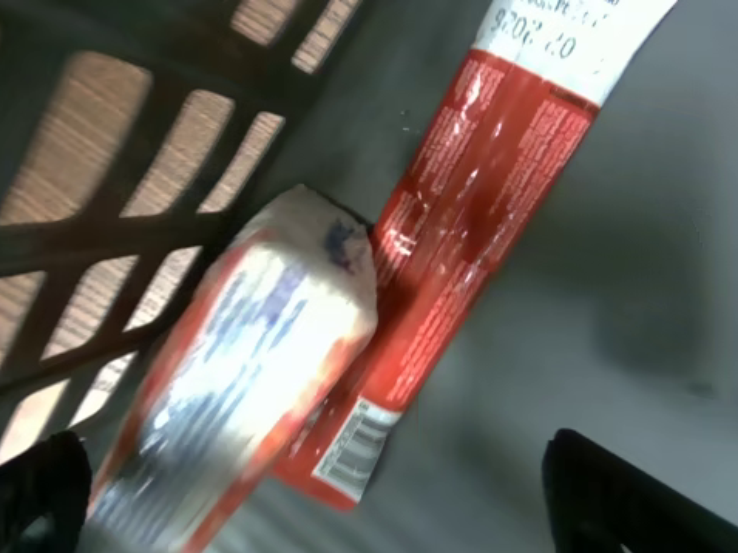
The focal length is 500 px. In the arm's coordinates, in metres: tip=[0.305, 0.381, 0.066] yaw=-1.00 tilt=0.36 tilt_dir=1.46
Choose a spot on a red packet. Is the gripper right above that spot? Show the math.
Red packet: pixel (487, 201)
Spot straight below the gripper: (348, 388)
Gap right in the image ≈ 0.029 m
Gap up in the image ≈ 0.047 m
Image right, in the arm's axes = (cos(yaw), sin(yaw)) = (cos(-1.00), sin(-1.00)) = (0.540, -0.841)
Image up, in the arm's axes = (-sin(yaw), cos(yaw)) = (0.841, 0.540)
Move = gap right × image right + gap up × image up = 0.029 × (0.540, -0.841) + 0.047 × (0.841, 0.540) = (0.055, 0.001) m
New position = tip + move = (0.305, 0.381) + (0.055, 0.001) = (0.360, 0.382) m
Length of the move = √(0.055² + 0.001²) = 0.055 m
Lined up (within 0.02 m)? 0.055 ≥ 0.02, so no
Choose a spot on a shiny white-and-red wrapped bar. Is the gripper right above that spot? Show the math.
Shiny white-and-red wrapped bar: pixel (247, 371)
Spot straight below the gripper: (348, 388)
Gap right in the image ≈ -0.011 m
Gap up in the image ≈ 0.019 m
Image right, in the arm's axes = (cos(yaw), sin(yaw)) = (cos(-1.00), sin(-1.00)) = (0.540, -0.841)
Image up, in the arm's axes = (-sin(yaw), cos(yaw)) = (0.841, 0.540)
Move = gap right × image right + gap up × image up = -0.011 × (0.540, -0.841) + 0.019 × (0.841, 0.540) = (0.010, 0.020) m
New position = tip + move = (0.305, 0.381) + (0.010, 0.020) = (0.315, 0.401) m
Length of the move = √(0.010² + 0.020²) = 0.022 m
Lined up (within 0.02 m)? 0.022 ≥ 0.02, so no
